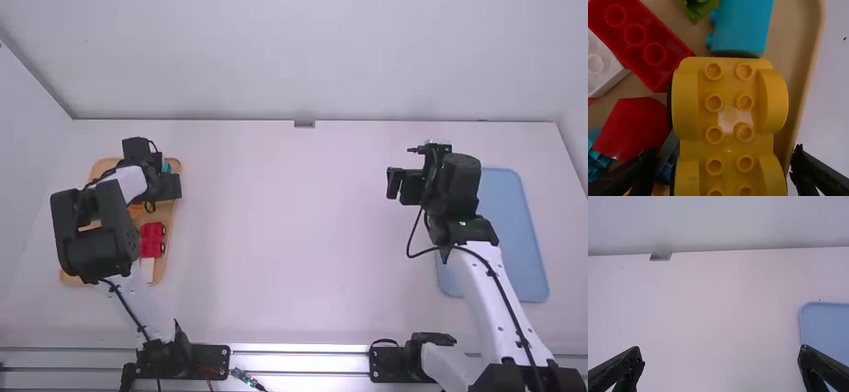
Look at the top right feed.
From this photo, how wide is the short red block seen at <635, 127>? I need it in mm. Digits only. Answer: 33
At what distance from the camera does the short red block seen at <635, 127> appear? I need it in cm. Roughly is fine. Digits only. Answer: 9
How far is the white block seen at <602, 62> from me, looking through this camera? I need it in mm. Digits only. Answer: 100
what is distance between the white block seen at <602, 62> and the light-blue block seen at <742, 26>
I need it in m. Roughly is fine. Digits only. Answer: 0.09
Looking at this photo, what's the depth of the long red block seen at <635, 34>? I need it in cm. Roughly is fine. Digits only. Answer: 9
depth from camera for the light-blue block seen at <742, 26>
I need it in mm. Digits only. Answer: 80
